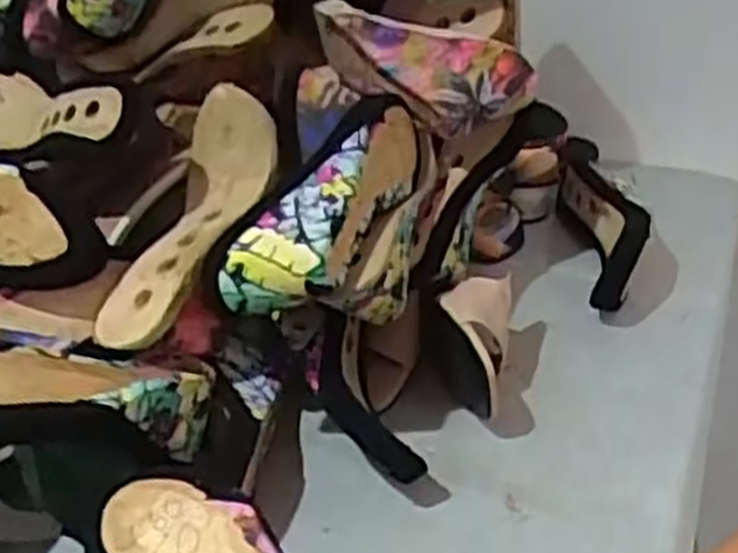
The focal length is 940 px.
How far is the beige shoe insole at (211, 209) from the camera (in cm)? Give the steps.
Edge pixels: (254, 97), (129, 351)
Physical size ≈ 21.4 cm
Size in pixels = √((254 - 129)² + (351 - 97)²) = 283 px
Distance = focal length · physical size / size in pixels = 940 · 21.4 / 283 = 71.1 cm
